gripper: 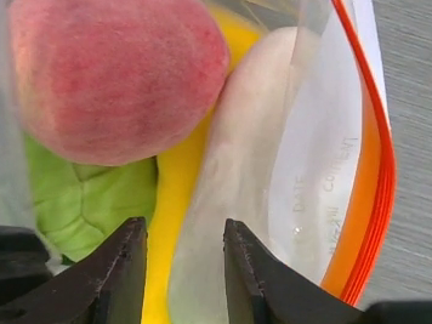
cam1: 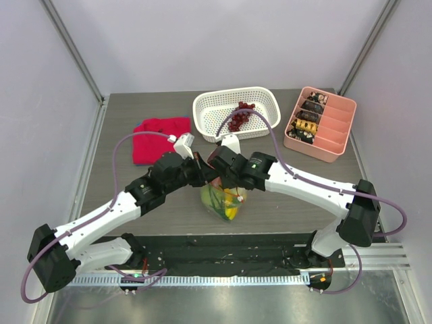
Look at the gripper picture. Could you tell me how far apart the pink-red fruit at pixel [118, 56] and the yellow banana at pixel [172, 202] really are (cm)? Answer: Approx. 7.1 cm
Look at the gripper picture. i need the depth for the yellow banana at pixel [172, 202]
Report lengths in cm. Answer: Approx. 19.4 cm
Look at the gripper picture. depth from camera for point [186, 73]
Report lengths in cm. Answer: Approx. 15.1 cm
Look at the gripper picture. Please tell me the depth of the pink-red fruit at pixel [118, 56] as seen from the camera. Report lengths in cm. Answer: Approx. 14.3 cm
